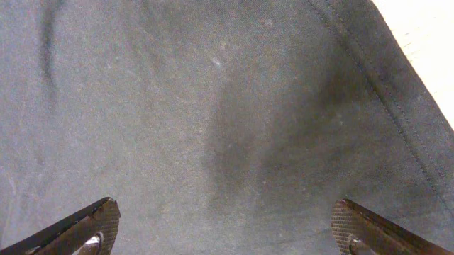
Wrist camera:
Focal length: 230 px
> How far ahead of the fingertips, in the direction they point, is the dark fabric near x=229, y=112? Roughly is fine. Tell me briefly.
8 centimetres ahead.
> For the tool to point directly at the dark fabric near x=229, y=112, does it move up or down in the camera picture? Answer in a sentence.
Go up to aim at the dark fabric near x=229, y=112.
